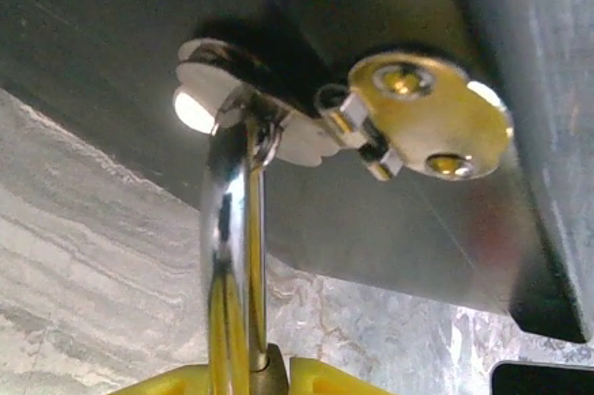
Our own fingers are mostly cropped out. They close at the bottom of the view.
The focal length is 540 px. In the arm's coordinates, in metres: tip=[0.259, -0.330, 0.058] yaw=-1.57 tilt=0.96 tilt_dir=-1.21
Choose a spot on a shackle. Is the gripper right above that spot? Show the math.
Shackle: at (230, 261)
Spot straight below the gripper: (89, 334)
Gap right in the image ≈ -0.027 m (as if seen from straight overhead; perspective puts the point's pixel right of the landing spot)
Gap up in the image ≈ 0.033 m
Image right, in the arm's axes = (cos(yaw), sin(yaw)) = (cos(-1.57), sin(-1.57)) = (0.001, -1.000)
Image up, in the arm's axes = (-sin(yaw), cos(yaw)) = (1.000, 0.001)
Move = gap right × image right + gap up × image up = -0.027 × (0.001, -1.000) + 0.033 × (1.000, 0.001) = (0.033, 0.027) m
Target = tip + move = (0.259, -0.330) + (0.033, 0.027) = (0.292, -0.303) m
Length of the move = √(0.033² + 0.027²) = 0.043 m
Lined up (within 0.02 m)? 0.043 ≥ 0.02, so no
